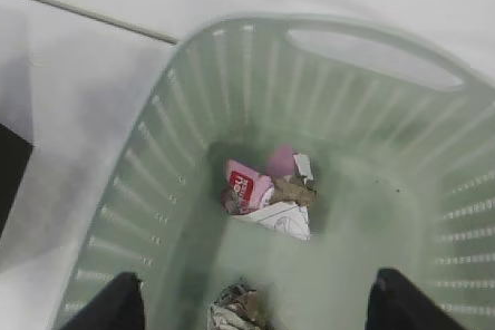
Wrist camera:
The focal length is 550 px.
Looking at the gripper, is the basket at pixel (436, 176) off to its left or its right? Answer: Confirmed: right.
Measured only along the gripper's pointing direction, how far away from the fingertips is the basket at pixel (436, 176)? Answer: 13.8 cm along the approach axis.
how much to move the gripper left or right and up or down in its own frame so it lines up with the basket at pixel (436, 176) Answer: You'd move 9.1 cm to the right and 3.8 cm down.
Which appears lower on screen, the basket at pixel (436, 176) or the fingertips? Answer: In the 2D image, the fingertips appear lower than the basket at pixel (436, 176).
